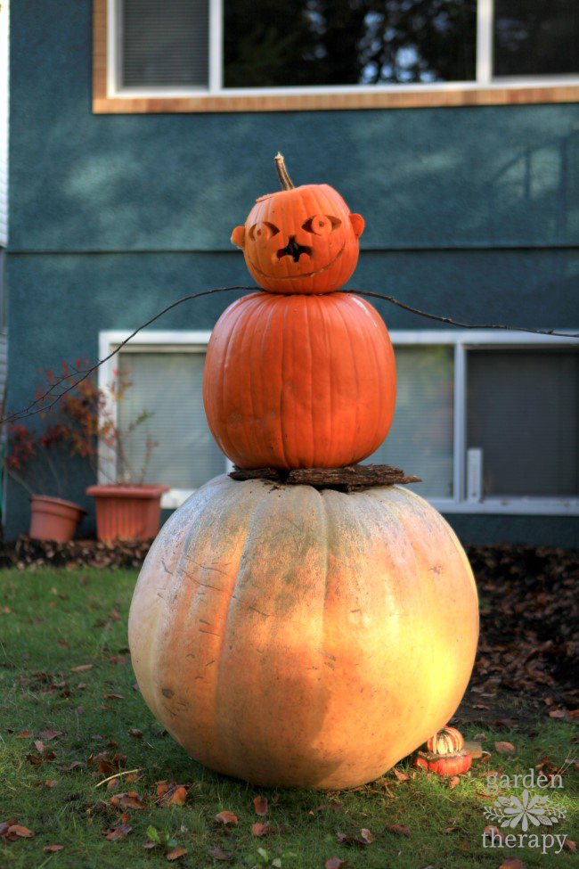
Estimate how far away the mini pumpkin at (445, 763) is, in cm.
340.6
